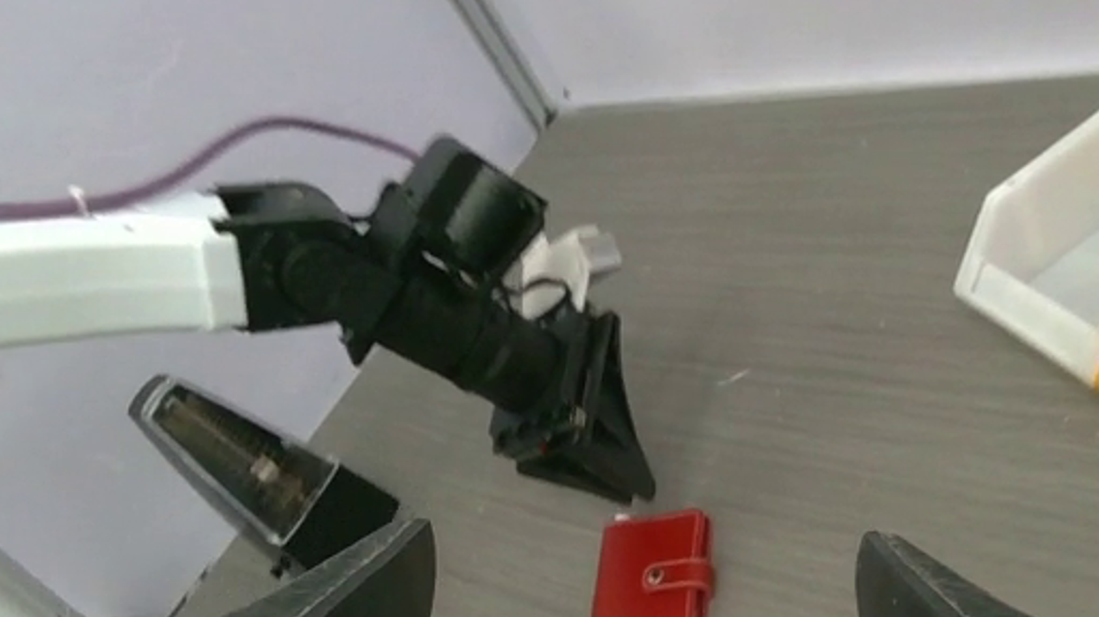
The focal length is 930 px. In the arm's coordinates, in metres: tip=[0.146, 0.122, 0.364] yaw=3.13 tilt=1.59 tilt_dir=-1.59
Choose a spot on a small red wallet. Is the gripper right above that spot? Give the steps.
Small red wallet: pixel (652, 592)
Spot straight below the gripper: below the image
Gap right in the image ≈ -0.168 m
Gap up in the image ≈ 0.224 m
Image right, in the arm's axes = (cos(yaw), sin(yaw)) = (cos(3.13), sin(3.13)) = (-1.000, 0.012)
Image up, in the arm's axes = (-sin(yaw), cos(yaw)) = (-0.012, -1.000)
Move = gap right × image right + gap up × image up = -0.168 × (-1.000, 0.012) + 0.224 × (-0.012, -1.000) = (0.165, -0.226) m
Goal = tip + move = (0.146, 0.122) + (0.165, -0.226) = (0.311, -0.104) m
Length of the move = √(0.165² + (-0.226)²) = 0.280 m
Lined up (within 0.02 m)? 0.280 ≥ 0.02, so no
